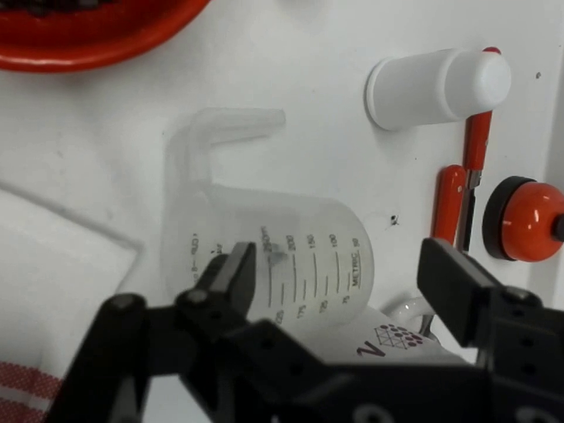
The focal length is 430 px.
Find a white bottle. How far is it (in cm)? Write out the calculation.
Position in the image: (423, 90)
Edge pixels: (432, 52), (443, 122)
Size in pixels = √((443 − 432)² + (122 − 52)²) = 71 px
Real size ≈ 4.1 cm
Distance = focal length × real size / size in pixels = 430 × 4.1 / 71 = 24.8 cm
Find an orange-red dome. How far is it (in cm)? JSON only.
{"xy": [535, 221], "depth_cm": 32.6}
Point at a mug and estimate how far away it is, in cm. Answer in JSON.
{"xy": [377, 340], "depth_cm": 25.0}
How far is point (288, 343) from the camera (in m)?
0.093
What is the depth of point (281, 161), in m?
0.249
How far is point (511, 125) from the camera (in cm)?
34.5
